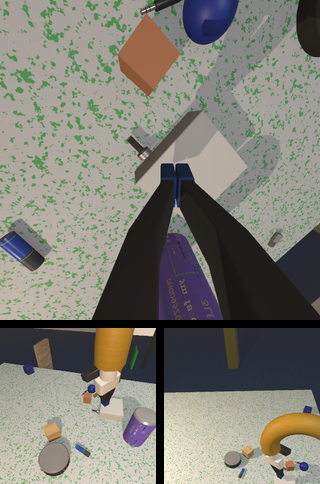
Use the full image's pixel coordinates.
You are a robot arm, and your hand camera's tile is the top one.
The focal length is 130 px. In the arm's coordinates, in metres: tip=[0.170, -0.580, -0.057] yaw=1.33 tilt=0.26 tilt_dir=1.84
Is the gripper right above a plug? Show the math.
Plug: pixel (158, 6)
Spot straight below the gripper: (167, 168)
Error right in the image ≈ -0.002 m
Error up in the image ≈ 0.138 m
Image right, in the arm's axes = (cos(yaw), sin(yaw)) = (cos(1.33), sin(1.33)) = (0.238, 0.971)
Image up, in the arm's axes = (-sin(yaw), cos(yaw)) = (-0.971, 0.238)
Move = error right * image right + error up * image up = -0.002 * (0.238, 0.971) + 0.138 * (-0.971, 0.238) = (-0.134, 0.031) m
New position = tip + move = (0.170, -0.580) + (-0.134, 0.031) = (0.036, -0.549) m
Distance to move = sqrt((-0.134)^2 + 0.031^2) = 0.138 m
Lined up (within 0.02 m)? 0.138 >= 0.02, so no
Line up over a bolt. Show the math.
Bolt: pixel (139, 149)
Spot straight below the gripper: (167, 168)
Error right in the image ≈ -0.025 m
Error up in the image ≈ 0.017 m
Image right, in the arm's axes = (cos(yaw), sin(yaw)) = (cos(1.33), sin(1.33)) = (0.238, 0.971)
Image up, in the arm's axes = (-sin(yaw), cos(yaw)) = (-0.971, 0.238)
Move = error right * image right + error up * image up = -0.025 * (0.238, 0.971) + 0.017 * (-0.971, 0.238) = (-0.022, -0.020) m
New position = tip + move = (0.170, -0.580) + (-0.022, -0.020) = (0.148, -0.600) m
Distance to move = sqrt((-0.022)^2 + (-0.020)^2) = 0.030 m
Lined up before moving (within 0.02 m)? 0.030 >= 0.02, so no
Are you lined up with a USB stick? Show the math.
USB stick: pixel (275, 239)
Spot straight below the gripper: (167, 168)
Error right in the image ≈ 0.218 m
Error up in the image ≈ -0.169 m
Image right, in the arm's axes = (cos(yaw), sin(yaw)) = (cos(1.33), sin(1.33)) = (0.238, 0.971)
Image up, in the arm's axes = (-sin(yaw), cos(yaw)) = (-0.971, 0.238)
Move = error right * image right + error up * image up = 0.218 * (0.238, 0.971) + (-0.169) * (-0.971, 0.238) = (0.216, 0.171) m
New position = tip + move = (0.170, -0.580) + (0.216, 0.171) = (0.386, -0.409) m
Distance to move = sqrt(0.216^2 + 0.171^2) = 0.275 m
Lined up (within 0.02 m)? 0.275 >= 0.02, so no
